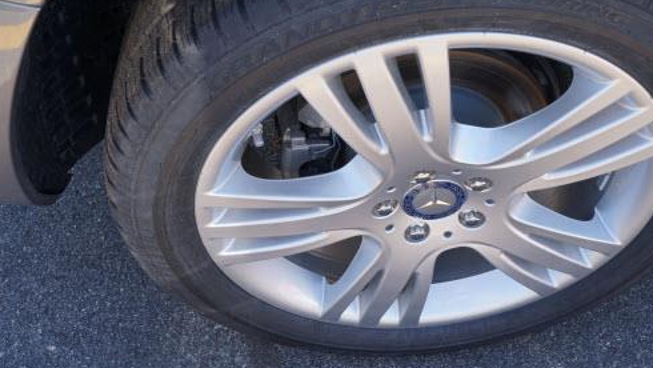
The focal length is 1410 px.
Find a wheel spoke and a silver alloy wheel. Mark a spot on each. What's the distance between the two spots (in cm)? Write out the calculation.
Wheel spoke: at (295, 188), depth ≈ 157.1 cm
Silver alloy wheel: at (435, 188), depth ≈ 155.2 cm
Offset across the image ≈ 15.5 cm
Depth offset = 157.1 − 155.2 = 1.9 cm
Distance = √(offset across the image² + depth offset²) = √(15.5² + 1.9²) = 15.6 cm
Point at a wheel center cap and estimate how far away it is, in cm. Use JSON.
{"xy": [433, 199], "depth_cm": 156.2}
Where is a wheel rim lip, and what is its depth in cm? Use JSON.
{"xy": [443, 296], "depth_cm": 175.6}
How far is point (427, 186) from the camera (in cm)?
154.8
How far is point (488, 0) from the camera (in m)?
1.39
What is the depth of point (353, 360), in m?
1.80
